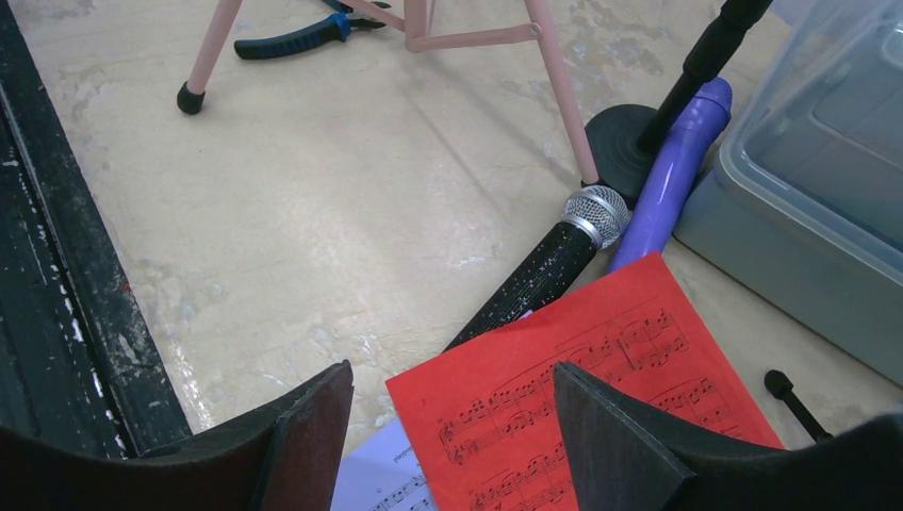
**Would a gripper nudging the purple mic seen at (x=704, y=119) straight to the image's vertical midline push it left or right?**
left

**Which side should I shove the black silver-headed mic seen at (x=591, y=226) from, left or right, so it slides out of the frame across the more distant side edge?**
right

